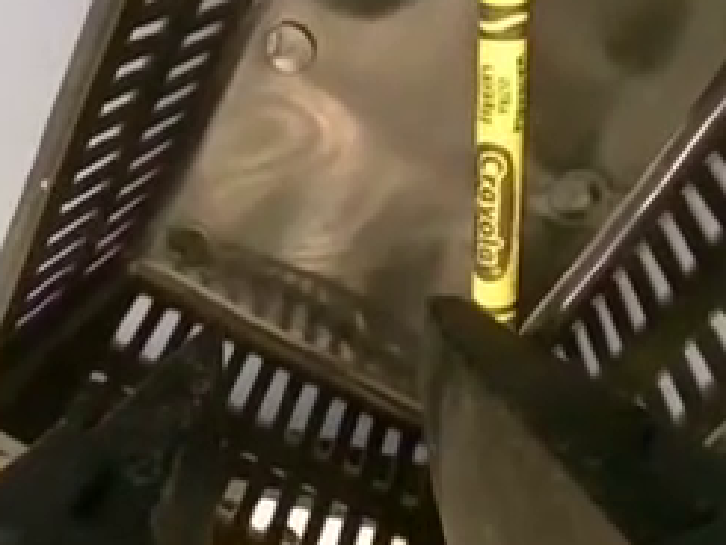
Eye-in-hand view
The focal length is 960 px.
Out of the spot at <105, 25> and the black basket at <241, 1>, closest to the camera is the spot at <105, 25>.
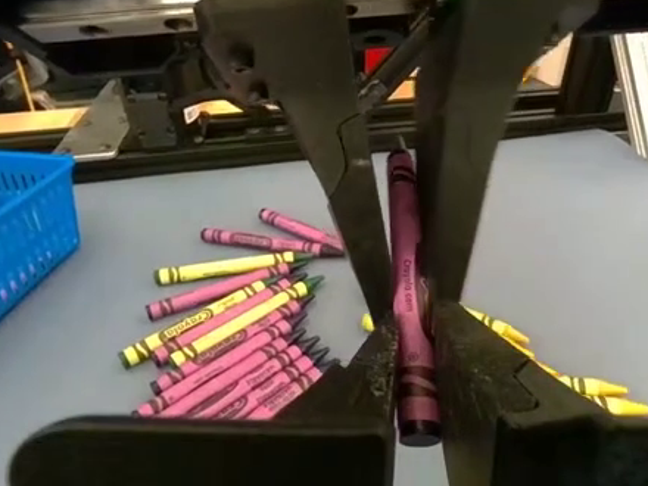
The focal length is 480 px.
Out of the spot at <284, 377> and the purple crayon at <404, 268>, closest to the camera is the purple crayon at <404, 268>.
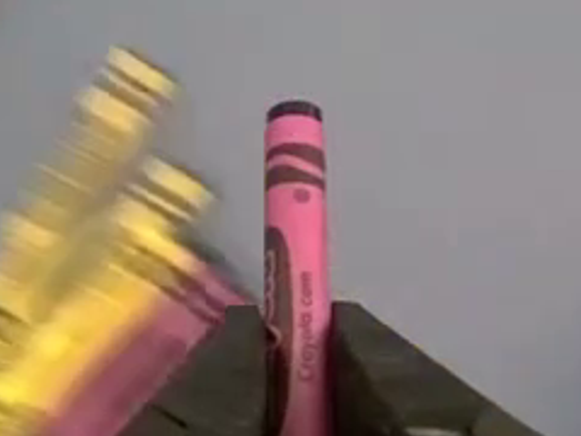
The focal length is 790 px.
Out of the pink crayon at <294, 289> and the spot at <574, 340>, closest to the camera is the pink crayon at <294, 289>.
